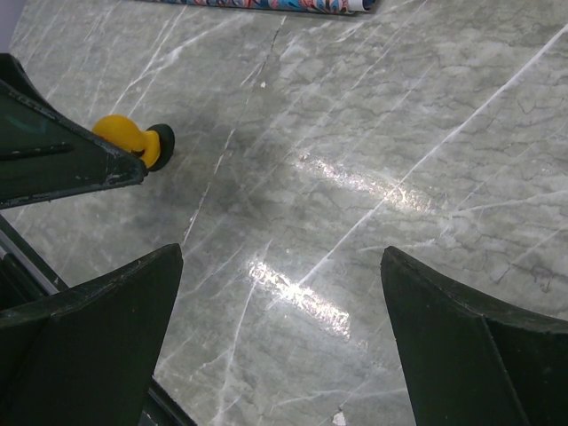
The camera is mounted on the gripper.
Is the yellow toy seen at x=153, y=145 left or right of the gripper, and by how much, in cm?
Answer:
Left: 11.8 centimeters.
